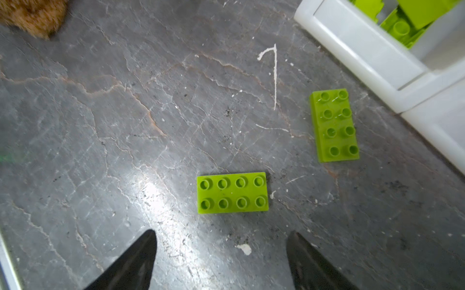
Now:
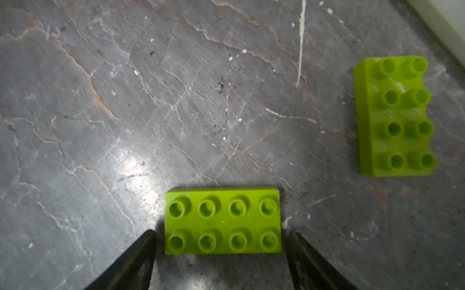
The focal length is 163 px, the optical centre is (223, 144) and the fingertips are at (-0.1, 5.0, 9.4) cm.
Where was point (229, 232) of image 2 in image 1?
[236, 198]
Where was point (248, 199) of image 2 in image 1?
[246, 178]
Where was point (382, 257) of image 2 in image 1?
[337, 216]
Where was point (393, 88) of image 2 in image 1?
[329, 108]
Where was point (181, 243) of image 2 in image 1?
[207, 205]
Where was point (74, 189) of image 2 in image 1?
[140, 178]
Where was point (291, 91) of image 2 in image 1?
[271, 113]
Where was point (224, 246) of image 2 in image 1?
[233, 206]
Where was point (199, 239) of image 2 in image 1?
[218, 202]
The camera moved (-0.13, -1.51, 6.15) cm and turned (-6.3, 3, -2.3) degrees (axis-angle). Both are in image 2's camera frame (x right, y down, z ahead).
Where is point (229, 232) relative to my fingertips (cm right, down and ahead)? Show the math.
Match in image 1: (236, 198)
Lens distortion: small
Corrected for the turn = (236, 198) rotated by (6.3, -3, 2.3) degrees = (225, 179)
Parallax in y = 179 - 232 = -53 px
Pixels from centre = 179 - 144 = 35 px
Depth = (focal length * move down - pixels from centre * move ahead) / parallax = (163 * (-1.51) - 35 * 6.15) / (-53) = (-246.13 - 215.25) / (-53) = -461.38 / (-53) = 8.7 cm
Right of the camera ≈ 0.3 cm
Down from the camera ≈ 4.4 cm
Offset = (right, down, depth) - fingertips = (0.3, 4.4, 8.7) - (-0.1, 5.0, 9.4) = (0.4, -0.6, -0.7) cm
Between the fingers? yes
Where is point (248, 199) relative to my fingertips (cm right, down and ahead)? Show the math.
Match in image 1: (246, 178)
Lens distortion: small
Corrected for the turn = (246, 178) rotated by (6.3, -3, 2.3) degrees = (236, 160)
Parallax in y = 160 - 199 = -39 px
Pixels from centre = 160 - 144 = 16 px
Depth = (focal length * move down - pixels from centre * move ahead) / parallax = (163 * (-1.51) - 16 * 6.15) / (-39) = (-246.13 - 98.4) / (-39) = -344.53 / (-39) = 8.8 cm
Right of the camera ≈ 1.3 cm
Down from the camera ≈ 2.8 cm
Offset = (right, down, depth) - fingertips = (1.3, 2.8, 8.8) - (-0.1, 5.0, 9.4) = (1.4, -2.2, -0.6) cm
Between the fingers? no
